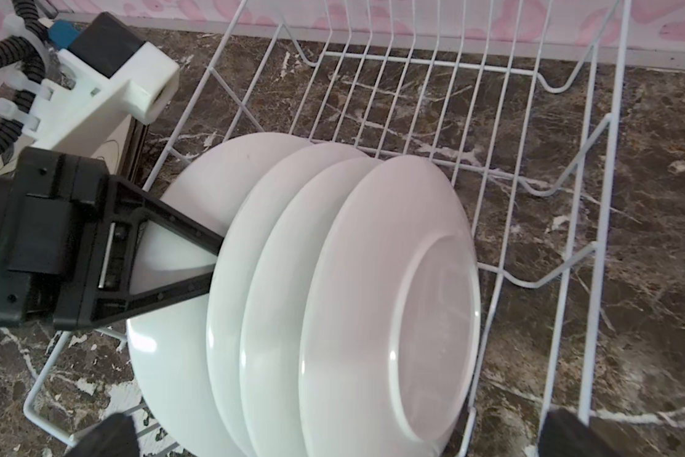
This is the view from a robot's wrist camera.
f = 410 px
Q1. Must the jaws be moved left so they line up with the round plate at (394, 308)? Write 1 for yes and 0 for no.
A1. 0

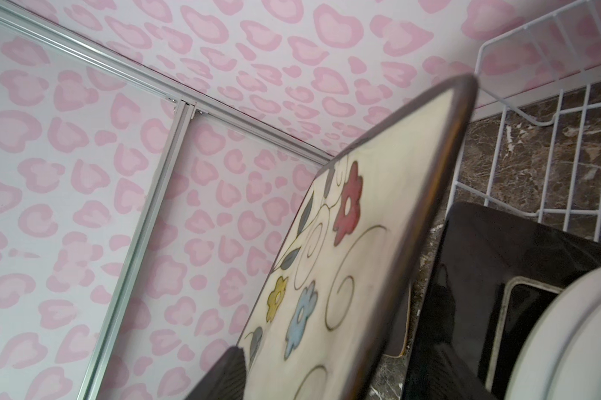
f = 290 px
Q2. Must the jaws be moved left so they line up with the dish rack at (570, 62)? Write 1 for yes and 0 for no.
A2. 0

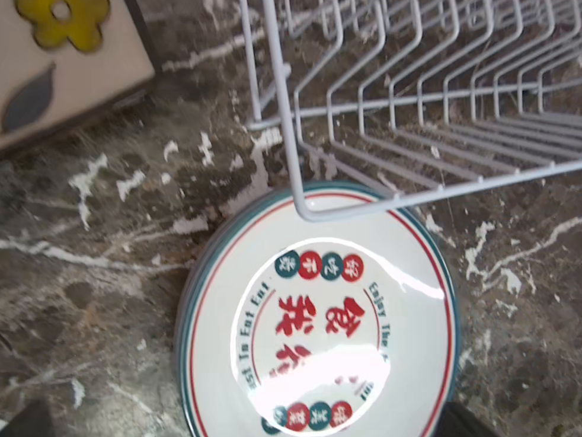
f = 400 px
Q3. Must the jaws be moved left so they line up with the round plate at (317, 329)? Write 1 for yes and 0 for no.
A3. 0

